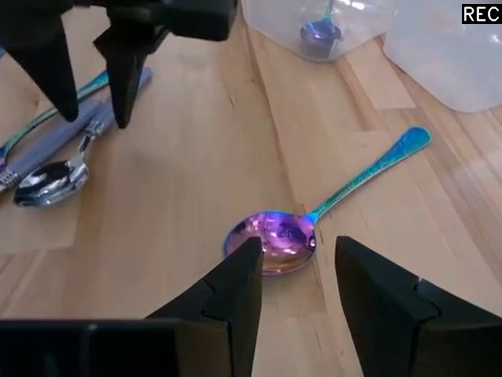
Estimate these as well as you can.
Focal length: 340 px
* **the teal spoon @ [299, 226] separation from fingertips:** 97 millimetres
